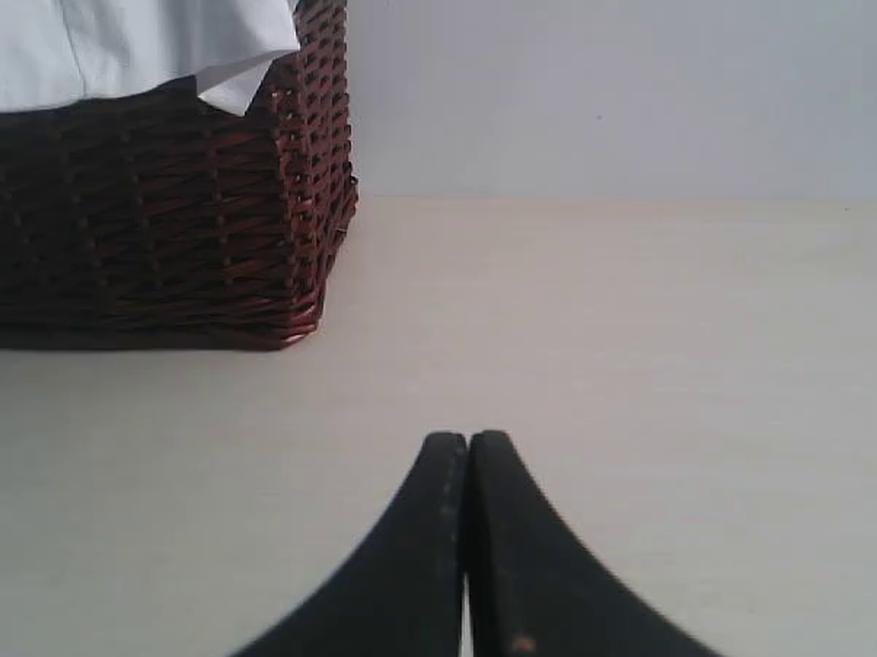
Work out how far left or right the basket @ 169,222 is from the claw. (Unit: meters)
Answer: left 0.171
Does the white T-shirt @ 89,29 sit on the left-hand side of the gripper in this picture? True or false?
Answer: true
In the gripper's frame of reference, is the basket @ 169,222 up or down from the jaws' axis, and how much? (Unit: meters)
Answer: down 0.040
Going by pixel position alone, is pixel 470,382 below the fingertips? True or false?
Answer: false
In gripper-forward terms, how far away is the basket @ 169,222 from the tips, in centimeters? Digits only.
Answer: 31.1
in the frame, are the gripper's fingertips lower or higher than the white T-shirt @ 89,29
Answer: lower
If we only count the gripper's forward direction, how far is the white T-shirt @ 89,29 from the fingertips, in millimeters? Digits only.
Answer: 207
